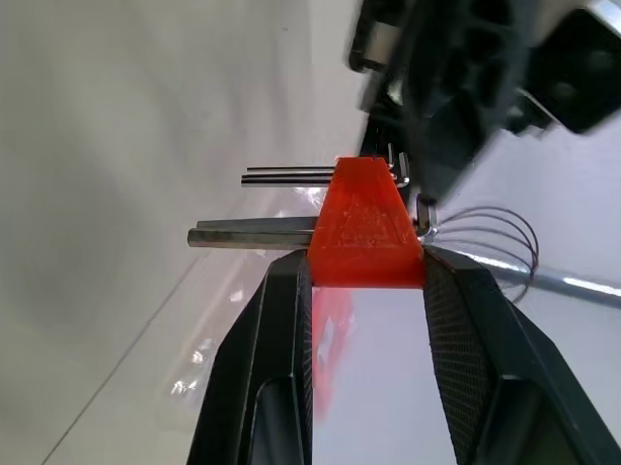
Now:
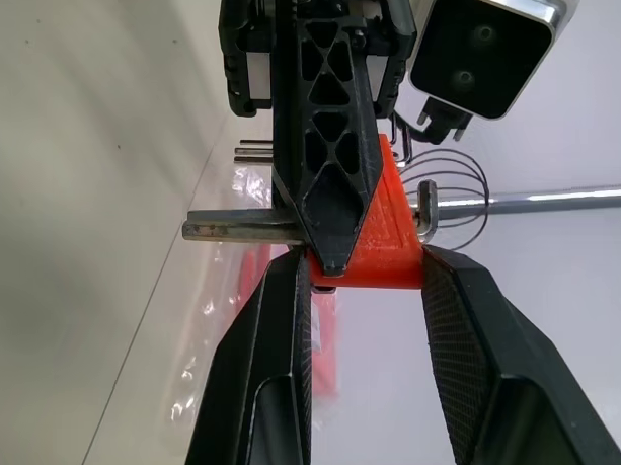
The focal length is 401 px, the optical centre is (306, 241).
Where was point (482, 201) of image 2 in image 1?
[526, 270]
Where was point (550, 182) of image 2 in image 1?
[601, 273]
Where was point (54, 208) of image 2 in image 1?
[130, 160]
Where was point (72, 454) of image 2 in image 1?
[73, 403]
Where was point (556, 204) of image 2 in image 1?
[601, 297]
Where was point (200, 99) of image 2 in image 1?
[288, 92]
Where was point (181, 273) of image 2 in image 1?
[221, 255]
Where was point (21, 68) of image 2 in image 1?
[144, 18]
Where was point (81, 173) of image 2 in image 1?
[164, 133]
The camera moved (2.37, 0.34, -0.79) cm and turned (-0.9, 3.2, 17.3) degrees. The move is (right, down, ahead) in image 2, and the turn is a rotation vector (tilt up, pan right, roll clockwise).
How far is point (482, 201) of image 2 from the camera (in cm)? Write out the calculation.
In image 1: (526, 270)
Lens distortion: small
Corrected for the turn = (526, 270) rotated by (0.9, -3.2, -17.3) degrees = (496, 202)
Shift in x = 496 − 482 = 14 px
Pixels from centre = 496 − 306 = 190 px
Depth = (focal length × move right − pixels from centre × move ahead) / shift = (401 × 2.37 − 190 × (-0.79)) / 14 = (950.37 − (-150.1)) / 14 = 1100.47 / 14 = 78.6 cm
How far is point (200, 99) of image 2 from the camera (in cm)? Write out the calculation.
In image 1: (288, 92)
Lens distortion: small
Corrected for the turn = (288, 92) rotated by (0.9, -3.2, -17.3) degrees = (221, 99)
Shift in x = 221 − 200 = 21 px
Pixels from centre = 221 − 306 = -85 px
Depth = (focal length × move right − pixels from centre × move ahead) / shift = (401 × 2.37 − (-85) × (-0.79)) / 21 = (950.37 − 67.15) / 21 = 883.22 / 21 = 42.1 cm
